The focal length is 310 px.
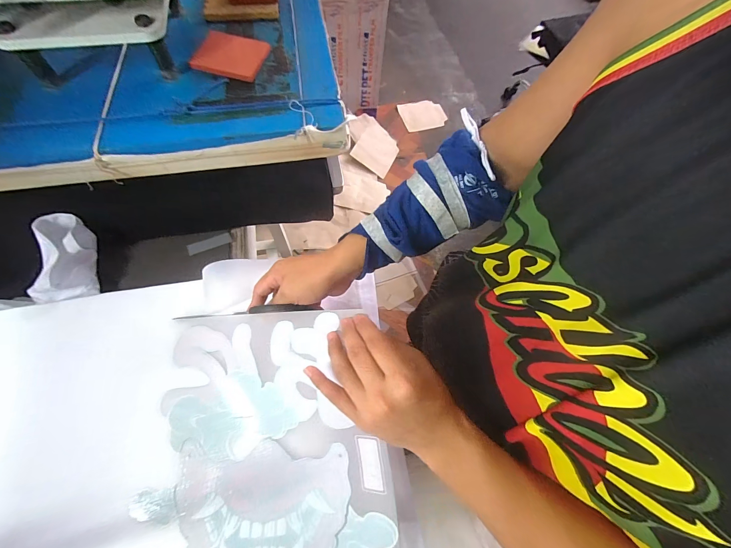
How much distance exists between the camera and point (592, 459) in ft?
0.62

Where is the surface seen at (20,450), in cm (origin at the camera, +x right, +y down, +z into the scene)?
(-40.3, 20.7, 36.3)

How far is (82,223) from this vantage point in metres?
0.50

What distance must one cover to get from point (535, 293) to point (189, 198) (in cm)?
54.0

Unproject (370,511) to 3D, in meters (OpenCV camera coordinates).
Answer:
(0.005, 0.249, 0.325)

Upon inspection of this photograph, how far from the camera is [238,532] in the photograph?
13.10 inches

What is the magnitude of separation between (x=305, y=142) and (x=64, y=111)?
30.7 centimetres

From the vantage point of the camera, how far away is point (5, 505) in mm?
338

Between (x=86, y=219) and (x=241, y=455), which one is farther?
(x=86, y=219)

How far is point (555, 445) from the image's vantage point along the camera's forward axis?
0.22m

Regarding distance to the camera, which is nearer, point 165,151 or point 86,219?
point 165,151

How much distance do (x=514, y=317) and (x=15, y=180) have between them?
608 millimetres

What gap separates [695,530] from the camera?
0.14m

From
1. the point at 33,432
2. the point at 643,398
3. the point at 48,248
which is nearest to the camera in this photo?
the point at 643,398

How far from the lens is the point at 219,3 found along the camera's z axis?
1.589 feet

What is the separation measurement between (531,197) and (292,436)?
347mm

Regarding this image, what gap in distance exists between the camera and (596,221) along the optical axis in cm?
17.8

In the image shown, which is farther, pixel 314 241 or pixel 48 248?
pixel 314 241

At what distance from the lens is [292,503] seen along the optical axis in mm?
344

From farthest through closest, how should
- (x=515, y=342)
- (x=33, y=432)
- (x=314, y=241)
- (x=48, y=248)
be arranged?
(x=314, y=241) → (x=48, y=248) → (x=33, y=432) → (x=515, y=342)

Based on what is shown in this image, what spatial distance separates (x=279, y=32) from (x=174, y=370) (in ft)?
1.71

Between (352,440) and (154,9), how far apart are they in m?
0.55

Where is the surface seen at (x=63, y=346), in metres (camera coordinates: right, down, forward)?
(-0.400, 0.096, 0.411)
